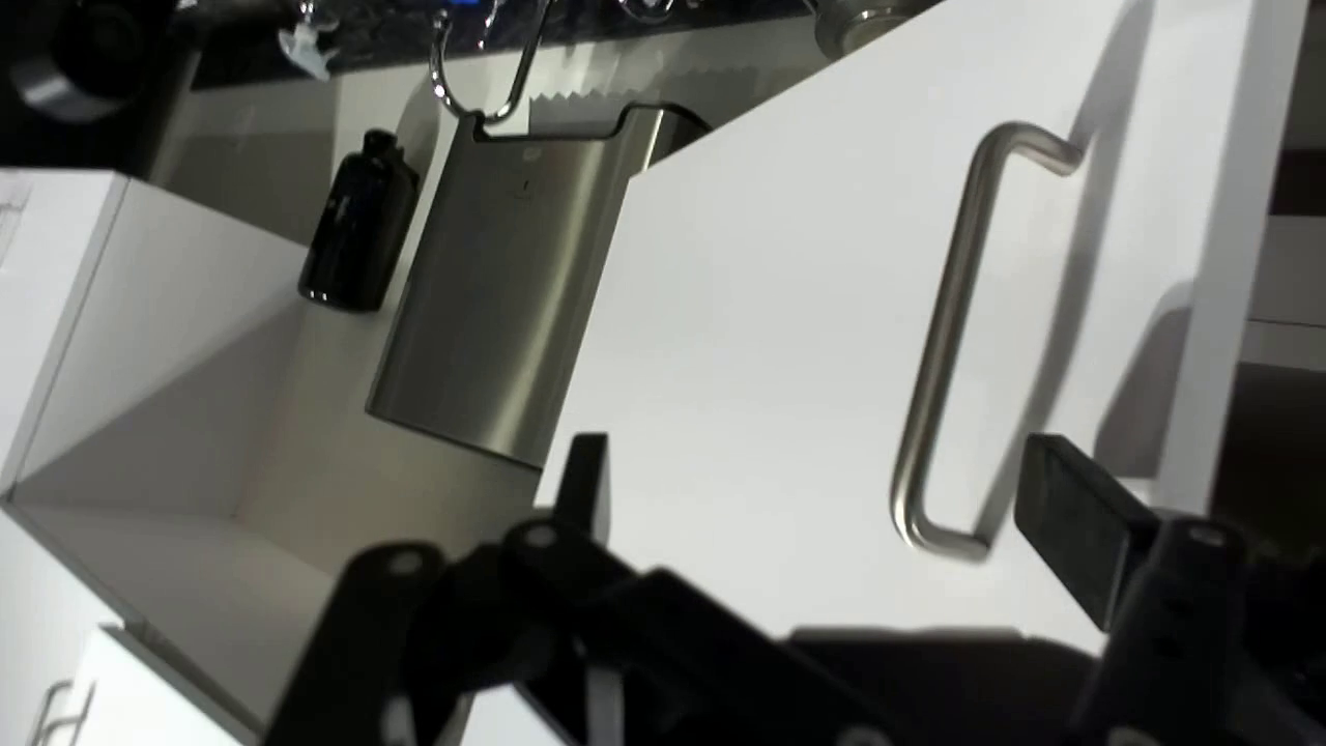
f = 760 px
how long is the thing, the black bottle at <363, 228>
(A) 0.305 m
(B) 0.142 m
A
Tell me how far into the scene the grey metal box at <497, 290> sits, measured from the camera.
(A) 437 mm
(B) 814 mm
B
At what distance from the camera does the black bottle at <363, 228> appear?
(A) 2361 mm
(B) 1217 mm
B
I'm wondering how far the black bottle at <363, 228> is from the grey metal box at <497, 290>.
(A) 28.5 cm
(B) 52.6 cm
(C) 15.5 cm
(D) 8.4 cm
B
